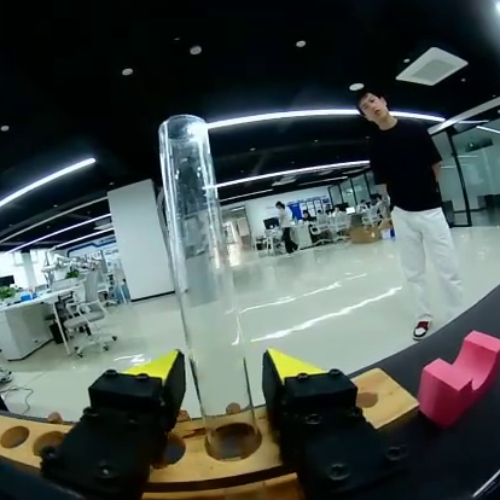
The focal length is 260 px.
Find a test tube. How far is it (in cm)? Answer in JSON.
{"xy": [193, 217], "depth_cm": 10.6}
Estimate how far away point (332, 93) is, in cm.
308.6
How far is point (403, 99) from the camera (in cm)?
308.8
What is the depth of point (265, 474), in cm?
6.7
